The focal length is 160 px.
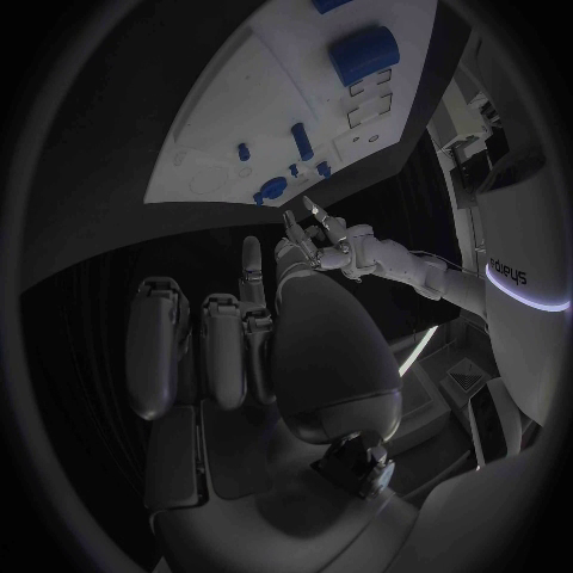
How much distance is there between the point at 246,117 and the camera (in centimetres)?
12.5

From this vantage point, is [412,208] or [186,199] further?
[412,208]

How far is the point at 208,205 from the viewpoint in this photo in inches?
11.58

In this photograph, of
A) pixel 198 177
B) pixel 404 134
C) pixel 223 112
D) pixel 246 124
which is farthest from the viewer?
pixel 404 134

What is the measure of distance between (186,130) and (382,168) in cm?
63.0

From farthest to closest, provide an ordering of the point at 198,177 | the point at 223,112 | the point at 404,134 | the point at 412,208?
the point at 412,208 → the point at 404,134 → the point at 198,177 → the point at 223,112

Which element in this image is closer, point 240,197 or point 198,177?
point 198,177

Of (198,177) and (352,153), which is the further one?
(352,153)

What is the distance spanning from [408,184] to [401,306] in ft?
2.751

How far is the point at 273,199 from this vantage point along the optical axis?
42.6 cm

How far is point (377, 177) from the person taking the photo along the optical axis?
558 millimetres

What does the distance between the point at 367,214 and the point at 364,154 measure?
0.947 m

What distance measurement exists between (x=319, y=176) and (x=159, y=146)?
366 millimetres

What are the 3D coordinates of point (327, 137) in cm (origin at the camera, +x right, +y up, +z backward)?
(7.7, 20.4, -22.6)

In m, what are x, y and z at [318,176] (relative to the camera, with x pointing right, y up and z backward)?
(0.091, 0.228, -0.375)

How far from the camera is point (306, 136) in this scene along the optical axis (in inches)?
6.49

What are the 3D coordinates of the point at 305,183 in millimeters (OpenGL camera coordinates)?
(58, 218, -393)

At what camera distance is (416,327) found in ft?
3.607

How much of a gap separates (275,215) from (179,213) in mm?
380

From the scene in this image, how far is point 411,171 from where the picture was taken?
981mm

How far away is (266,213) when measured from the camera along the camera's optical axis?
520 millimetres

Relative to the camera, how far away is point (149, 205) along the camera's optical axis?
0.190 meters

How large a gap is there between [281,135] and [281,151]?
0.035m
